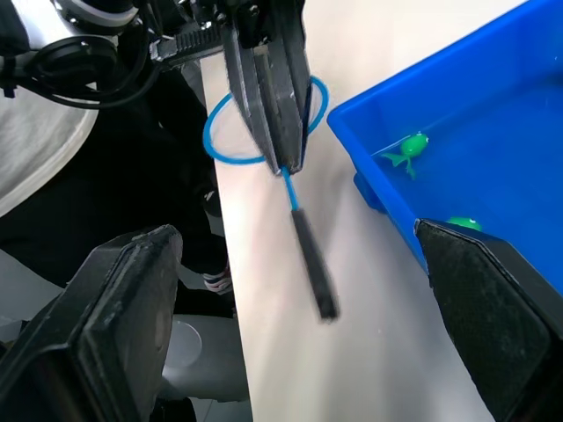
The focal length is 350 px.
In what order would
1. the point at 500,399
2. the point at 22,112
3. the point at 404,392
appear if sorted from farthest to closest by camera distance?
the point at 22,112 → the point at 404,392 → the point at 500,399

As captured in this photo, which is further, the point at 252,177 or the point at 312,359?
the point at 252,177

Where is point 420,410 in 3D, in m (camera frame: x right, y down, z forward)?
(0.081, 0.118, 0.198)

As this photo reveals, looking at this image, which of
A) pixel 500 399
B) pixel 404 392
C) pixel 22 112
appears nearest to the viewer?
pixel 500 399

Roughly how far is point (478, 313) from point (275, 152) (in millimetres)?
82

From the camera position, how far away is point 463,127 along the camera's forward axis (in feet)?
0.93

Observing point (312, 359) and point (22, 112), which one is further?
point (22, 112)

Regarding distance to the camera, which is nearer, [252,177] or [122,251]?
[122,251]

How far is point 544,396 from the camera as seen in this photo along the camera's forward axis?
0.06 metres

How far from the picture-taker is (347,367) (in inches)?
9.09

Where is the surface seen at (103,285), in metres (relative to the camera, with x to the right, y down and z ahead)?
(-0.032, 0.014, 0.061)

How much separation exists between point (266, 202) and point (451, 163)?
0.572 ft

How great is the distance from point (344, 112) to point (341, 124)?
1.5cm

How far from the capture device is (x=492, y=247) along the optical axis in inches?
2.76

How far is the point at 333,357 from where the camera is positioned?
0.783ft

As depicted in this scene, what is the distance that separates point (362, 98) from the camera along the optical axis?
0.841 feet

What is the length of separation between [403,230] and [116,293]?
0.516 feet

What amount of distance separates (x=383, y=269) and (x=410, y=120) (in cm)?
12.1

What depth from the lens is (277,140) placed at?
0.417 feet

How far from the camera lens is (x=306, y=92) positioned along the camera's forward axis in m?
0.13

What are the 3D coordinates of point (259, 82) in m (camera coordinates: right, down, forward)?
(-0.009, -0.049, 0.135)

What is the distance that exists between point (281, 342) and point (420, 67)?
0.759 ft

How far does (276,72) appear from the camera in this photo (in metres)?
0.14
